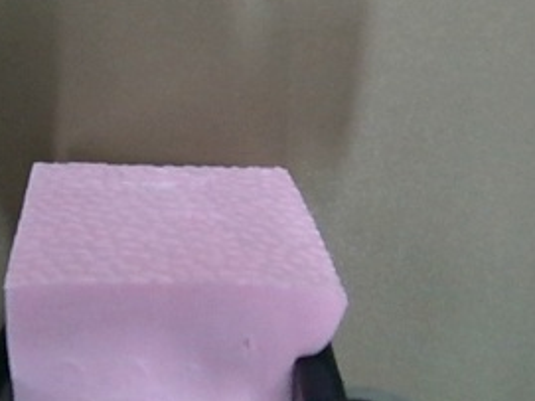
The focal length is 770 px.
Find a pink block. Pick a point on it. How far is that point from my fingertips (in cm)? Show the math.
Where the fingertips would meet: at (165, 379), depth ≈ 16.4 cm
Pink block: at (170, 289), depth ≈ 12.7 cm
Forward = object depth - fingertip depth = 12.7 - 16.4 = -3.7 cm
Right of the fingertips ≈ 0.3 cm
Down from the fingertips ≈ -2.9 cm
Distance = √(forward² + right² + down²) = √((-3.7)² + 0.3² + (-2.9)²) = 4.7 cm
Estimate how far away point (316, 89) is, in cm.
18.0
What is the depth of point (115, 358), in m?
0.130
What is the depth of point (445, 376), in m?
0.200
